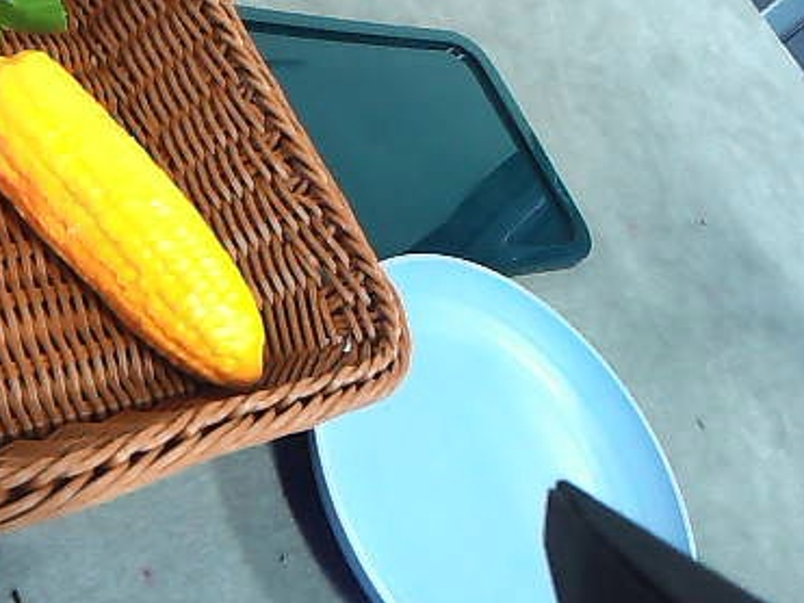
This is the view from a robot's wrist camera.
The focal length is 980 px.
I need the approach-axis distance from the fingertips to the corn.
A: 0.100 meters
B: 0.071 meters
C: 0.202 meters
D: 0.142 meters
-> C
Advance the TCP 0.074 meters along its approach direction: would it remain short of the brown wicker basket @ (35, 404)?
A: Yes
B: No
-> A
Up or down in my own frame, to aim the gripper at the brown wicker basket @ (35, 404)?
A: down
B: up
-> A
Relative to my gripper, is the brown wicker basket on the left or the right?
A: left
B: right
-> A
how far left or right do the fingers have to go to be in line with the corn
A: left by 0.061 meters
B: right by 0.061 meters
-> A
